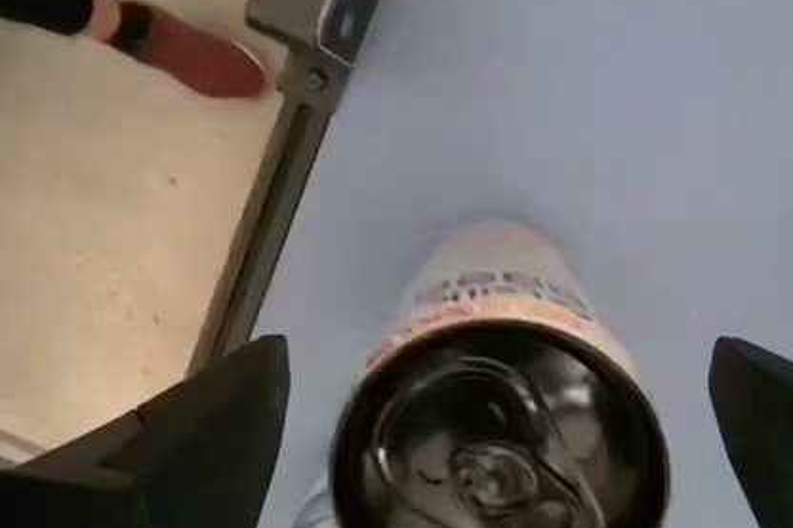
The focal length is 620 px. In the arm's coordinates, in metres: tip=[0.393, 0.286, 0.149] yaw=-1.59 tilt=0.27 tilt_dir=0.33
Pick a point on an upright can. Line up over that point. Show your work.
Upright can: at (496, 445)
Where the gripper would land: (511, 367)
Offset right in the image: about -0.002 m
Offset up in the image: about -0.010 m
Image right, in the arm's axes = (cos(yaw), sin(yaw)) = (cos(-1.59), sin(-1.59)) = (-0.019, -1.000)
Image up, in the arm's axes = (-sin(yaw), cos(yaw)) = (1.000, -0.019)
Move = offset right * image right + offset up * image up = -0.002 * (-0.019, -1.000) + (-0.010) * (1.000, -0.019) = (-0.010, 0.002) m
Goal = tip + move = (0.393, 0.286) + (-0.010, 0.002) = (0.383, 0.288) m
Length of the move = sqrt((-0.010)^2 + 0.002^2) = 0.010 m
Lined up to begin with (within 0.02 m)? 0.010 < 0.02, so yes
